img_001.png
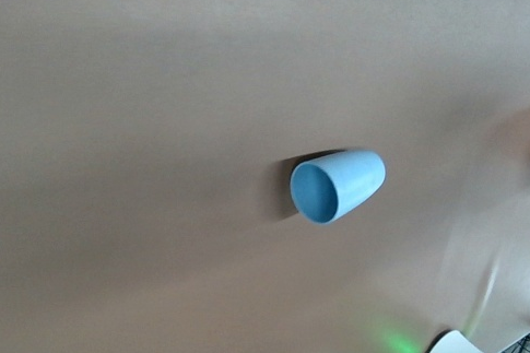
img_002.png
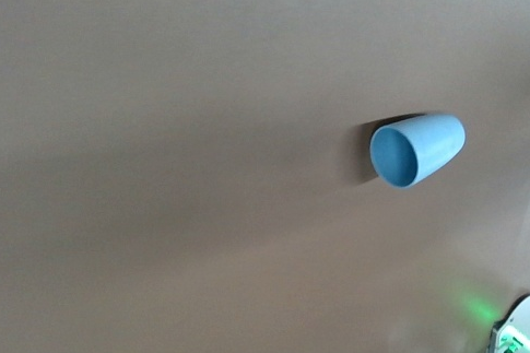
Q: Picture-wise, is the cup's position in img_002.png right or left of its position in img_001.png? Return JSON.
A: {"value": "right"}
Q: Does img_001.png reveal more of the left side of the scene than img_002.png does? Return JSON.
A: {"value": "no"}
